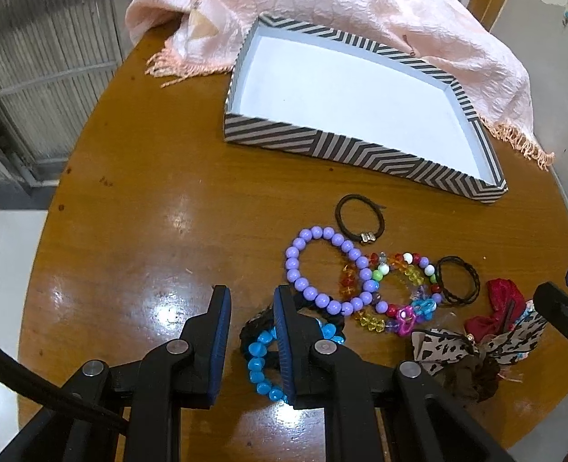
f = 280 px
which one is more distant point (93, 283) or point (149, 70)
Point (149, 70)
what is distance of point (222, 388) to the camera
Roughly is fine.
Around 159 mm
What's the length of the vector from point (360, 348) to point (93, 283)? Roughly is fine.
Around 202 mm
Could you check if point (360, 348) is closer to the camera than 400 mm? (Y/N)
Y
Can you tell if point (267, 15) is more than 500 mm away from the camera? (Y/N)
N
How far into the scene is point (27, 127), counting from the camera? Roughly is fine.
Around 706 mm
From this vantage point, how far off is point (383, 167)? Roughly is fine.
Around 252 mm
